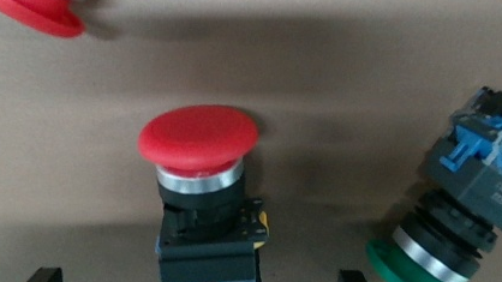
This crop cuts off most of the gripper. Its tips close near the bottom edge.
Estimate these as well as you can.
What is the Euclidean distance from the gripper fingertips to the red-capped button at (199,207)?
The fingertips are 32 mm from the red-capped button at (199,207).
